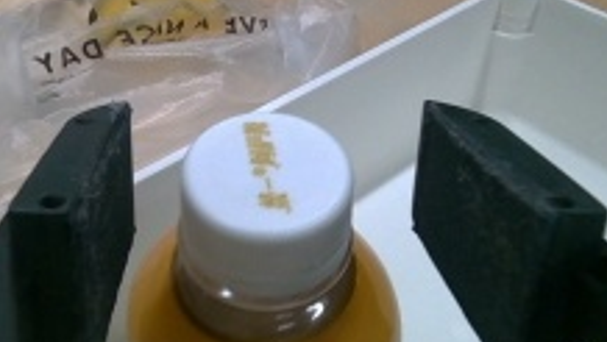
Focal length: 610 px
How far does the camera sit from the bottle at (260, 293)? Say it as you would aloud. Eight centimetres.
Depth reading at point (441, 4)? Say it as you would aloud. Thirty-four centimetres.
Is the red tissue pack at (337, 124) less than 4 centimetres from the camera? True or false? Red tissue pack not found.
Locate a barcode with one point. No barcode visible.
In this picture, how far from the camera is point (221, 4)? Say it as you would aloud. Forty centimetres.
